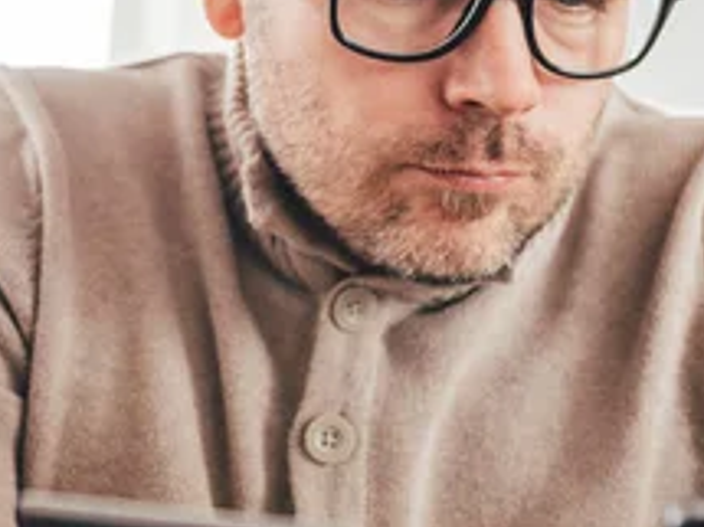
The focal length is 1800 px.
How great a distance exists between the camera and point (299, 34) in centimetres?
122

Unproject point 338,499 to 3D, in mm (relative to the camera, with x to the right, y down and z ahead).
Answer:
(-9, 148, 1152)

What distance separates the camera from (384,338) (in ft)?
4.00

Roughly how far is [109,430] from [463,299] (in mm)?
259

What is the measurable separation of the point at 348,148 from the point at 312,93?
0.05 metres

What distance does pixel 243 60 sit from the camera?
130cm

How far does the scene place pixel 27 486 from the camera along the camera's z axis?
117 cm

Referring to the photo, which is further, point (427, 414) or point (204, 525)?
point (427, 414)

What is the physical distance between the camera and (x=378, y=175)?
46.1 inches

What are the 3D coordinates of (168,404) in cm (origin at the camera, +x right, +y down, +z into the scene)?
(-12, 9, 118)

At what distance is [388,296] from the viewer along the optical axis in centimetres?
121

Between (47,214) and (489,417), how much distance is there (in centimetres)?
33

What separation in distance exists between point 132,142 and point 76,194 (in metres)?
0.07

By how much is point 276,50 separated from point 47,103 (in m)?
0.18

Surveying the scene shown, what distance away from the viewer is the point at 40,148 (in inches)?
48.6

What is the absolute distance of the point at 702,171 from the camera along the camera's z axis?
1.31m

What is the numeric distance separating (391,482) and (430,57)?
278 mm

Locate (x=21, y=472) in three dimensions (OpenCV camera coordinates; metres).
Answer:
(-0.22, 0.14, 1.18)

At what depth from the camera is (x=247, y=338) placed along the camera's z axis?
3.95ft
